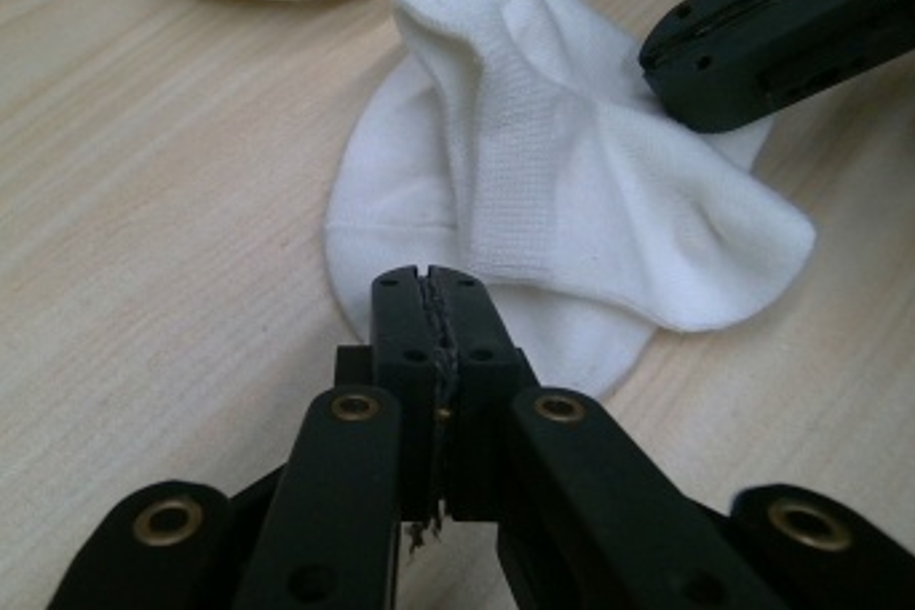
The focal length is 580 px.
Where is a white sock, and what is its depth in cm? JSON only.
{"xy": [525, 177], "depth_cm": 10.2}
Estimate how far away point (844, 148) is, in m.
0.140
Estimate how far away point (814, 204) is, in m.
0.132
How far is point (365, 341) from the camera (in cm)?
11.5
